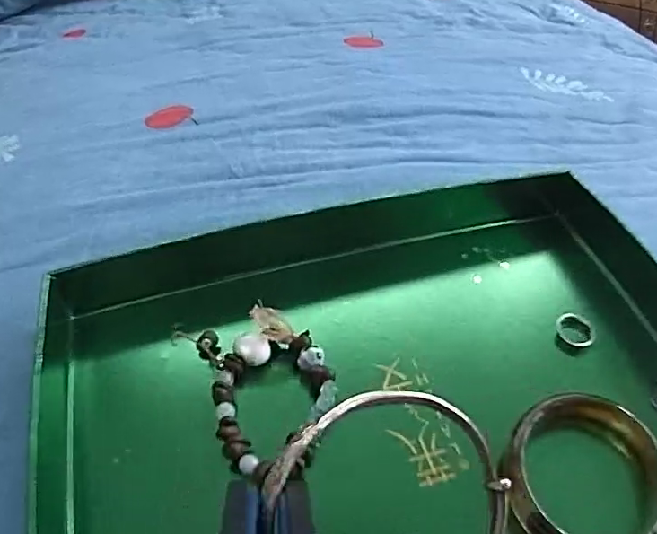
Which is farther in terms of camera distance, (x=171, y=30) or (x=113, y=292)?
(x=171, y=30)

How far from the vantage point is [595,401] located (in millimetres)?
210

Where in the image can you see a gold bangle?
(591, 483)

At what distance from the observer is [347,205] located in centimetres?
28.0

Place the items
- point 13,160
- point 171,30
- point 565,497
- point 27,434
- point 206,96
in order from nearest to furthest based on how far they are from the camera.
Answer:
point 565,497 < point 27,434 < point 13,160 < point 206,96 < point 171,30

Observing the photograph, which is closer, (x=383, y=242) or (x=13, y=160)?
(x=383, y=242)

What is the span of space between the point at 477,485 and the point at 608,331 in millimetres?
117

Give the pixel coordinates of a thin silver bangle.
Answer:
(420,411)

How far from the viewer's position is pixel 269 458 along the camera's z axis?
0.677 ft

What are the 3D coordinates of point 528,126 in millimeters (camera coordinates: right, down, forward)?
(167, -121, 432)

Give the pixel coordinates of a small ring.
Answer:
(574, 330)

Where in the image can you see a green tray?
(61, 429)

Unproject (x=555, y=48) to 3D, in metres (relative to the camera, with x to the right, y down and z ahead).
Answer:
(0.280, -0.274, 0.602)

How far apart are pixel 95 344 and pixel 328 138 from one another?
23.1 centimetres

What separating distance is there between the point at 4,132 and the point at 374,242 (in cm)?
39.4

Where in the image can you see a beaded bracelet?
(232, 411)

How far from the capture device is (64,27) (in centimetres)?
75.2

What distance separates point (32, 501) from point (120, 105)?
0.40 metres

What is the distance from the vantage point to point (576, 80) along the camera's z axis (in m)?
0.53

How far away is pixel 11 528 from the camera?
0.587 ft

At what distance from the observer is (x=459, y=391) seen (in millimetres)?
230

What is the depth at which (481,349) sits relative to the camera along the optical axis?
248 millimetres
